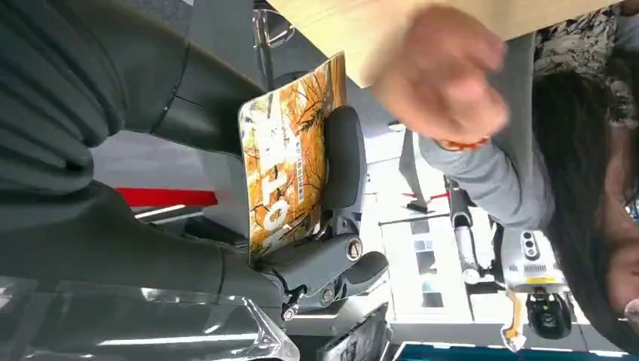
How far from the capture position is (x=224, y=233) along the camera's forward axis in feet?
3.358

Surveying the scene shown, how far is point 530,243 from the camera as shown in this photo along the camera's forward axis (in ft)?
4.936

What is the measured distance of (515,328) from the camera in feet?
5.049

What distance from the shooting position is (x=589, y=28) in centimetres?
69.4

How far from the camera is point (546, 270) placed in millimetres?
1473

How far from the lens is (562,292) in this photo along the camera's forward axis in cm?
150.4

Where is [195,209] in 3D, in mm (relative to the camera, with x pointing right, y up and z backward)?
(-384, -82, -1004)

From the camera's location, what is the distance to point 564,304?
4.972 ft

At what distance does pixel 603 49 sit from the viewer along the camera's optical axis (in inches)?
26.67

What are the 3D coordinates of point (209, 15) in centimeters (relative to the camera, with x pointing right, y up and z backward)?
(-36.7, 55.9, -107.7)

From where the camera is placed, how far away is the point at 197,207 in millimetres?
1006
